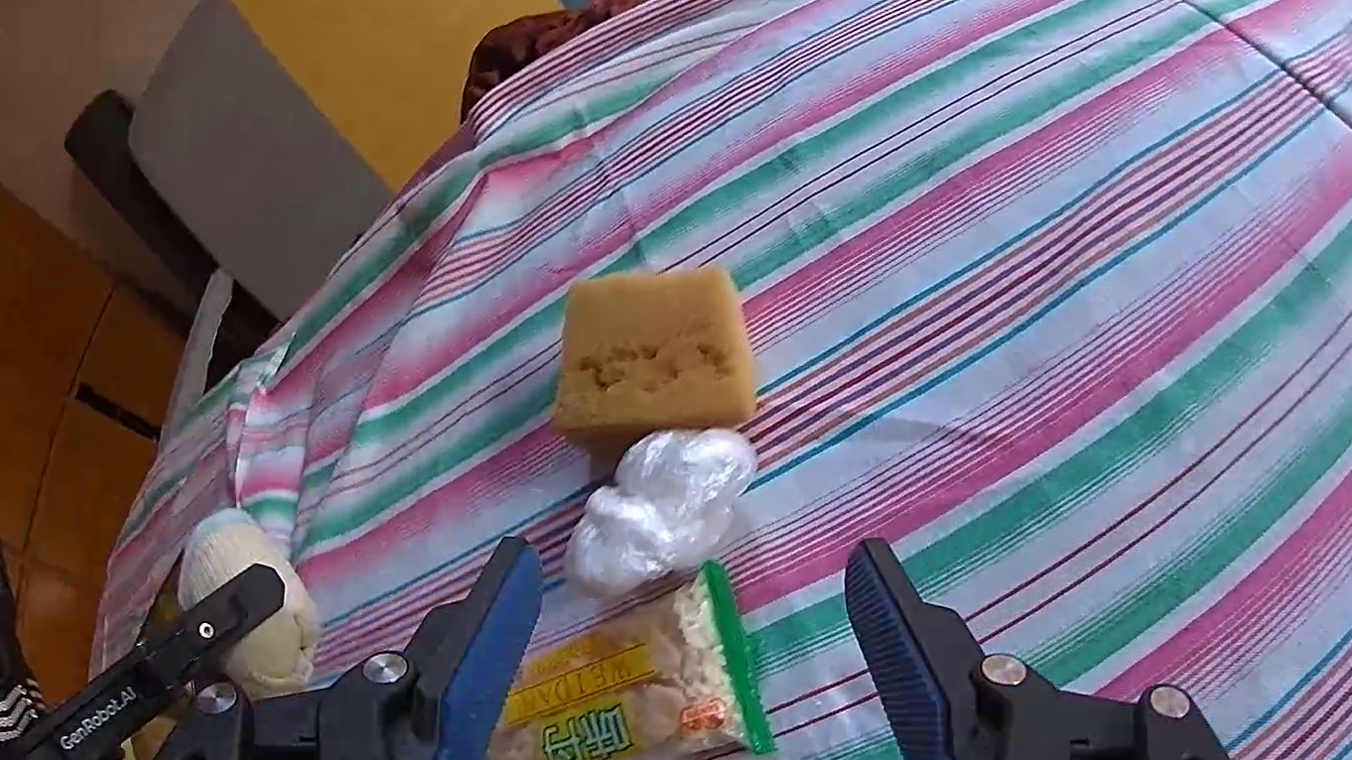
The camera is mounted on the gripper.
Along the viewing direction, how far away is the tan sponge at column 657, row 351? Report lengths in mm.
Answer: 207
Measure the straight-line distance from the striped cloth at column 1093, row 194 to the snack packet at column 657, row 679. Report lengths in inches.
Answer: 8.8
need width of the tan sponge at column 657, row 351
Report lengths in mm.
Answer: 68
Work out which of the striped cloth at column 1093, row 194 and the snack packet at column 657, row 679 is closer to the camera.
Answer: snack packet
